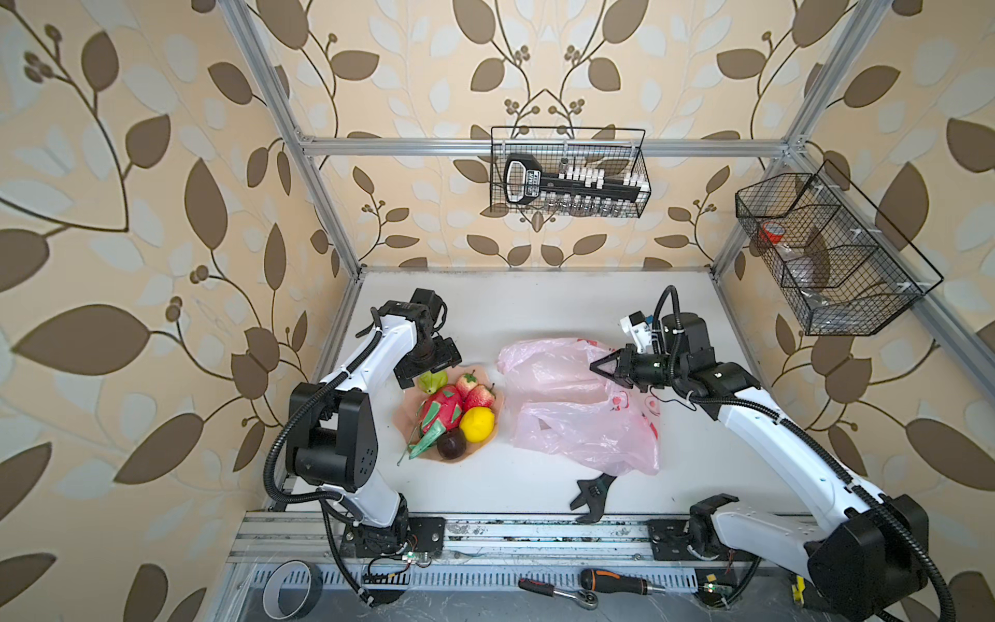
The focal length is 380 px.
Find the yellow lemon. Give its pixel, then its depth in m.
(477, 424), 0.826 m
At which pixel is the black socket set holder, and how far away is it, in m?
(525, 182), 0.855 m
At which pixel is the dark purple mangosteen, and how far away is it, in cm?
(451, 444), 78.4 cm
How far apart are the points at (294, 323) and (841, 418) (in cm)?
127.2
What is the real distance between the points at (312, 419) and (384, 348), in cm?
12.9
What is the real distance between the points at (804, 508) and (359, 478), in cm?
53.9
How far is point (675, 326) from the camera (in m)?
0.615
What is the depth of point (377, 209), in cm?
109.6
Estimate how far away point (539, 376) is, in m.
0.977
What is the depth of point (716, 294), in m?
1.165
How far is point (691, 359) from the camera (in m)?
0.604
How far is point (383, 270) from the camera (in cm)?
123.1
